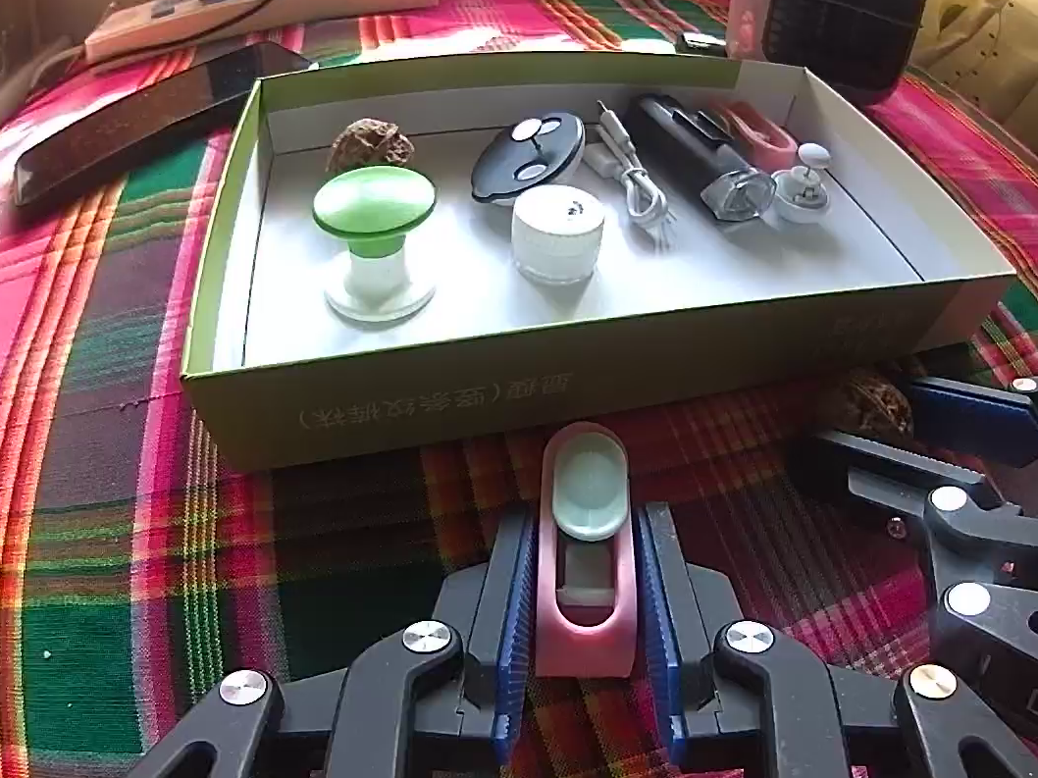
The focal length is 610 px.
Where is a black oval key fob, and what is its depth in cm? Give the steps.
Position in the image: (542, 145)
Endpoints: (471, 186), (581, 123)
Size in the image = √((581 - 471)² + (186 - 123)²) = 127 px
Real size ≈ 4.3 cm
Depth = focal length · real size / size in the image = 610 · 4.3 / 127 = 20.7 cm
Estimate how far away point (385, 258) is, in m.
0.154
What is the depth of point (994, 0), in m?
0.450
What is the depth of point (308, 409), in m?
0.114
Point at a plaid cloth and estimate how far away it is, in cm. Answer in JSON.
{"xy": [73, 535], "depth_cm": 10.6}
